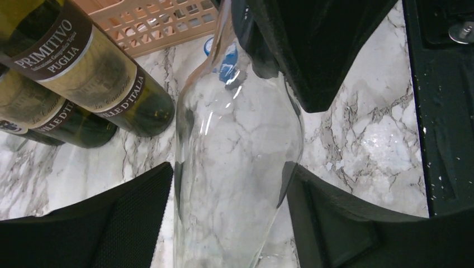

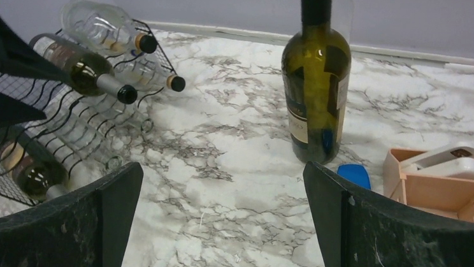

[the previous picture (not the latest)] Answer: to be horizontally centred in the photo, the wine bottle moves right.
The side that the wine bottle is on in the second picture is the right.
